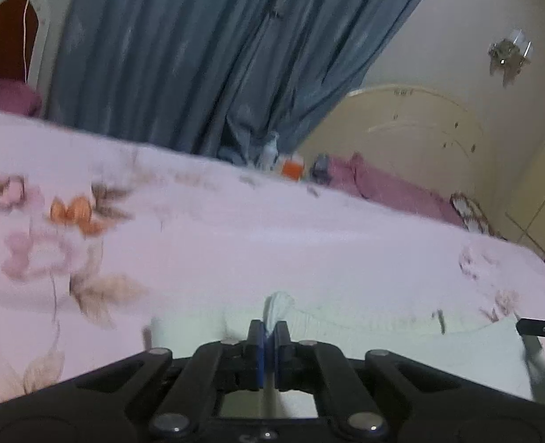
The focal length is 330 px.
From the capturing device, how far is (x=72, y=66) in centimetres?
105.3

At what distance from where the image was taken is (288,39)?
1.275 m

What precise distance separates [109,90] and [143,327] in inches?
51.62

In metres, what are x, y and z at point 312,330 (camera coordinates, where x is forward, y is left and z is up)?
(0.215, -0.027, -0.074)

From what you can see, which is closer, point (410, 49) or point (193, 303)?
point (193, 303)

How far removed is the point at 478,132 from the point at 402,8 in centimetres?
102.2

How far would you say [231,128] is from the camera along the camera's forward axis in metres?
1.389

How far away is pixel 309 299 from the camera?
0.255m

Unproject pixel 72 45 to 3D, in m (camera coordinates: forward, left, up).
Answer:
(1.007, 0.796, 0.729)

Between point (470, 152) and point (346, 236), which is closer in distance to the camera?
point (346, 236)

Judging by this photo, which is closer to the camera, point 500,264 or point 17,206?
point 17,206

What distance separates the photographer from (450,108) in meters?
1.678

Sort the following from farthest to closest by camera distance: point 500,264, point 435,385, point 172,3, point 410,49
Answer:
point 410,49
point 172,3
point 500,264
point 435,385

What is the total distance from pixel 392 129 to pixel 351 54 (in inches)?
19.61

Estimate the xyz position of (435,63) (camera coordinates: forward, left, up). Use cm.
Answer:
(150.4, -89.4, 89.0)

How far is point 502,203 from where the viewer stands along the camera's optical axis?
90.65 inches

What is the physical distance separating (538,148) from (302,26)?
2282 mm

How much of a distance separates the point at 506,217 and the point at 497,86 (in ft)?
4.000

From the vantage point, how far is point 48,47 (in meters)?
0.985

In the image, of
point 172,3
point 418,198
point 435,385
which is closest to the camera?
point 435,385

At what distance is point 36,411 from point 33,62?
1517 mm

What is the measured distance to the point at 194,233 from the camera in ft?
0.859

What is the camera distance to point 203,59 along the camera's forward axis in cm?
122.6
